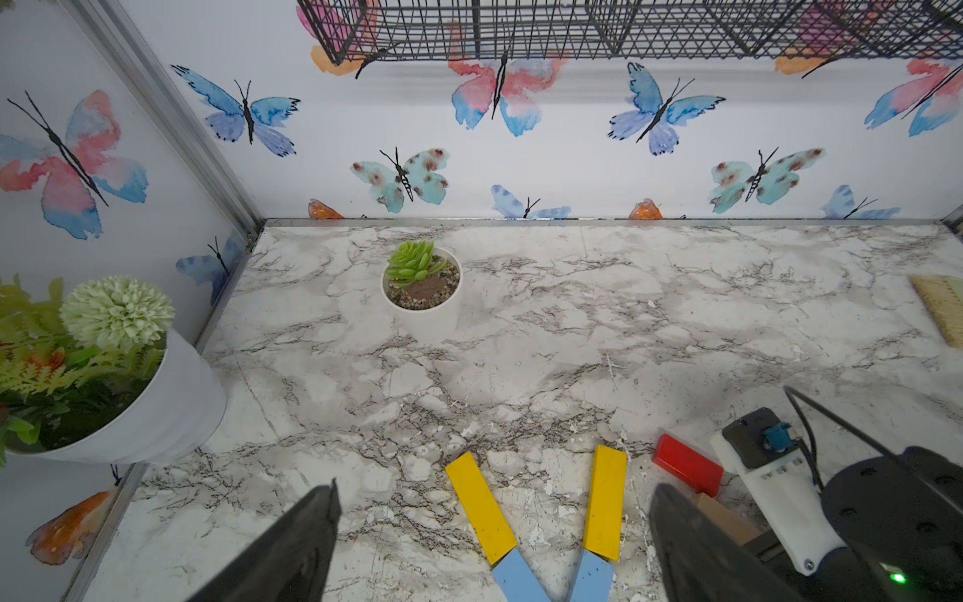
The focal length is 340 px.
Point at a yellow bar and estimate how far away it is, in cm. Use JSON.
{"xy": [479, 504], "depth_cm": 32.6}
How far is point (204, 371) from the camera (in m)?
0.35
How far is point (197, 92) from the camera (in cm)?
43.3
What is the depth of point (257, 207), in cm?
56.3
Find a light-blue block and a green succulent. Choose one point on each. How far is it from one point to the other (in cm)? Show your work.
Light-blue block: pixel (509, 582), depth ~ 29.5 cm
Green succulent: pixel (413, 264), depth ~ 35.8 cm
Gap across the image ~ 28.5 cm
Depth gap = 35.8 - 29.5 = 6.3 cm
Distance = sqrt(gap across the image**2 + depth gap**2) = sqrt(28.5**2 + 6.3**2) = 29.2 cm
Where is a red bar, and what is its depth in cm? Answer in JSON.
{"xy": [683, 462], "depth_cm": 34.4}
